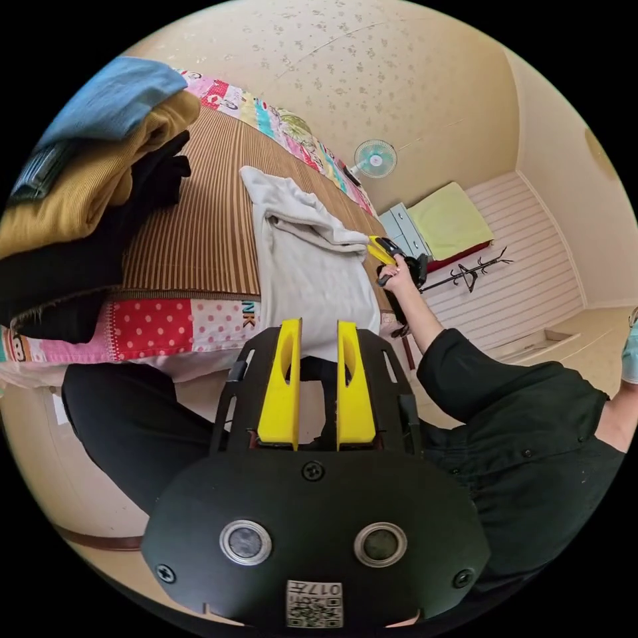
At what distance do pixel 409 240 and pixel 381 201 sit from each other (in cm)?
70.5

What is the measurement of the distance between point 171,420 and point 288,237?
46.0 cm

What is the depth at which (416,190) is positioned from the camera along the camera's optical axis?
208.2cm

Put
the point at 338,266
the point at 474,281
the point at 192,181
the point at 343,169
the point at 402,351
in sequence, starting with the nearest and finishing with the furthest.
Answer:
the point at 192,181 < the point at 338,266 < the point at 343,169 < the point at 474,281 < the point at 402,351

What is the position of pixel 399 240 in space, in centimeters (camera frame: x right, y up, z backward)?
(110.3, 120.7, -235.7)

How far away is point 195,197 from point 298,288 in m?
0.303

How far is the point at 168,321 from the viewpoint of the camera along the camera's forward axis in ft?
0.705

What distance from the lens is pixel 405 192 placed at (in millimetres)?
2119

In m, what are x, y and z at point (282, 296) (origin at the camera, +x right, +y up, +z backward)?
(-0.078, 0.062, -0.377)

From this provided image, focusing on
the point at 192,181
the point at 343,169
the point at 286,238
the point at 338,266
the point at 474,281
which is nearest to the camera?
the point at 192,181

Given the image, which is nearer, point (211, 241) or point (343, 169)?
point (211, 241)

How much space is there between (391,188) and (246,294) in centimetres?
271.0

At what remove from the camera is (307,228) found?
534 millimetres

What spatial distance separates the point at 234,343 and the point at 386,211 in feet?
10.030

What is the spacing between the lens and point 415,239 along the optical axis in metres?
2.225

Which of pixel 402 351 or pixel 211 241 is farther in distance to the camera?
pixel 402 351

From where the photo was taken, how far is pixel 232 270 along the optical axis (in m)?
0.309

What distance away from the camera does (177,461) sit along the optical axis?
149mm

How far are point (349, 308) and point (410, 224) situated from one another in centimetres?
245.1

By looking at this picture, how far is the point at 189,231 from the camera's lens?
0.836 feet

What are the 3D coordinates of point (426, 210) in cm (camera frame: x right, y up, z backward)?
(155.9, 170.5, -218.5)

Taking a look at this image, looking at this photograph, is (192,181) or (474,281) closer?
(192,181)

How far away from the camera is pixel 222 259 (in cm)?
29.8
